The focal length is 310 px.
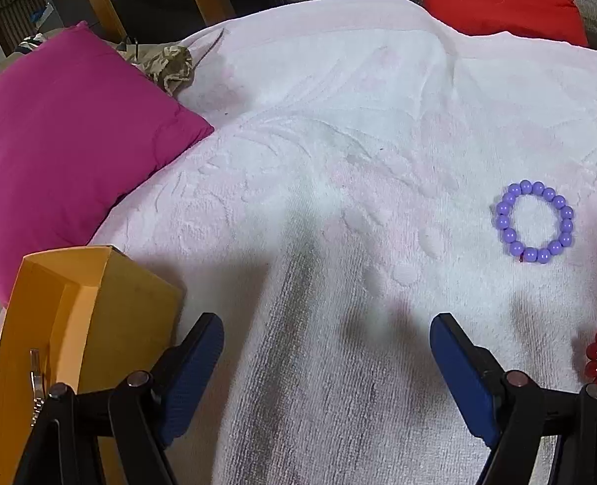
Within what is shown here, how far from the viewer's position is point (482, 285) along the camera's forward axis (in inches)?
5.66

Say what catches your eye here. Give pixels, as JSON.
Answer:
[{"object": "purple bead bracelet", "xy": [535, 222]}, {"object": "magenta cushion", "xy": [52, 148]}, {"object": "open orange box", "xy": [92, 292]}]

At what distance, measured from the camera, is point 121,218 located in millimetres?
304

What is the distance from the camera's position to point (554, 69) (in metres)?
0.242

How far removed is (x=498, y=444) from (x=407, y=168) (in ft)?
0.631

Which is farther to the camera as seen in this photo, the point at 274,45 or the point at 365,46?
the point at 274,45

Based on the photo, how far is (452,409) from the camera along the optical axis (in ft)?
0.378

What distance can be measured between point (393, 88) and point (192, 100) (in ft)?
1.038

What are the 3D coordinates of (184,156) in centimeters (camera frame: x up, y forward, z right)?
(10.2, 34.0, -13.9)

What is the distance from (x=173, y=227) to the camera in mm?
254

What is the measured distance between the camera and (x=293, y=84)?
376mm

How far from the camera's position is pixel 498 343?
12.4 centimetres

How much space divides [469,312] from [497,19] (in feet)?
1.991

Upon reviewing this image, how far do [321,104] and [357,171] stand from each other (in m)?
0.139

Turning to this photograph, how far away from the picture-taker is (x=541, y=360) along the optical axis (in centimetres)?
10.9

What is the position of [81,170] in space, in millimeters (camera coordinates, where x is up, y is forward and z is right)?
(80, 277, -251)

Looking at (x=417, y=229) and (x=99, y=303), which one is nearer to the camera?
(x=99, y=303)

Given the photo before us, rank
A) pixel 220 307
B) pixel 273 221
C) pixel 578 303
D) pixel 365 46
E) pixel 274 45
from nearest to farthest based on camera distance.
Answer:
pixel 578 303 < pixel 220 307 < pixel 273 221 < pixel 365 46 < pixel 274 45
